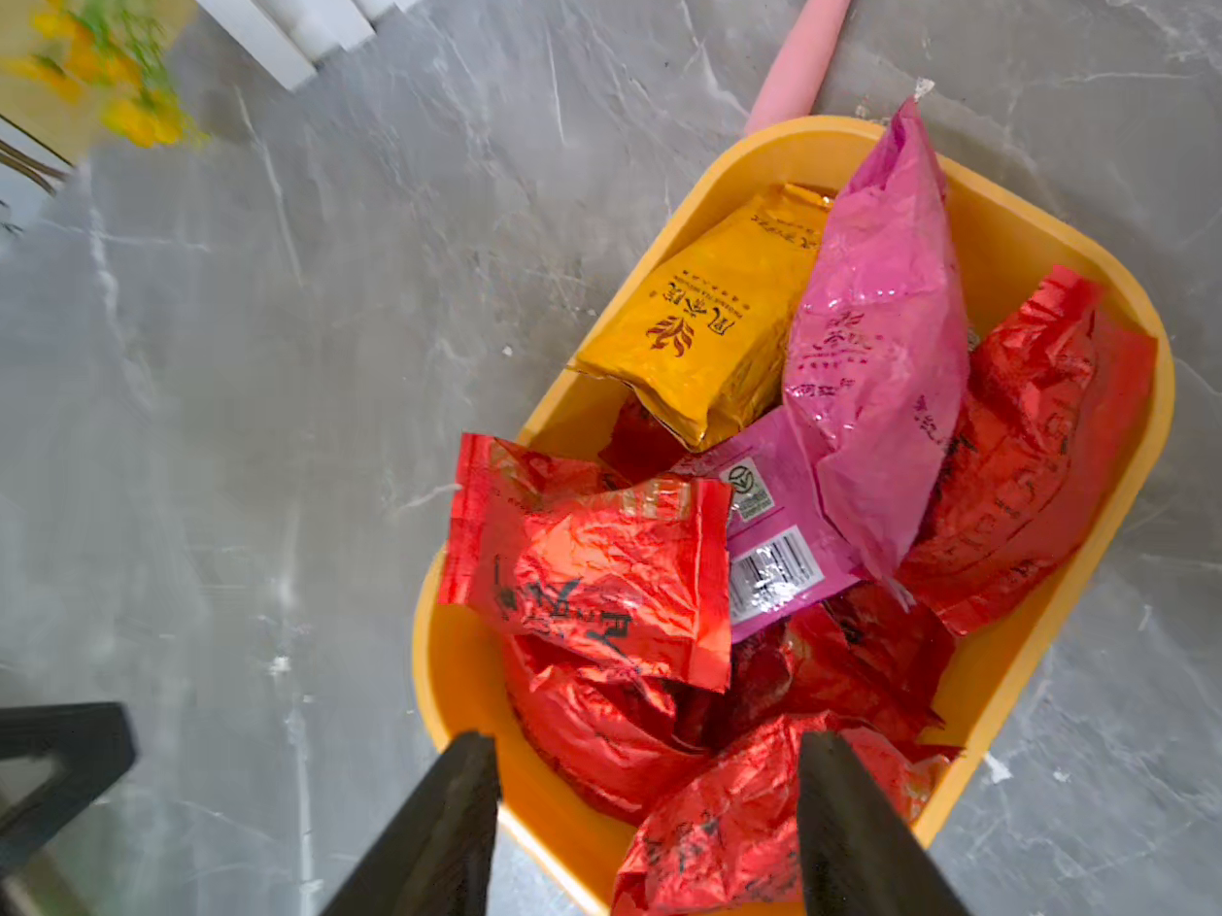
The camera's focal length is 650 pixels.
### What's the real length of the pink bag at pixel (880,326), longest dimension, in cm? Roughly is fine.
approximately 11 cm

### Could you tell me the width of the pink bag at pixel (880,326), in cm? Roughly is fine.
approximately 4 cm

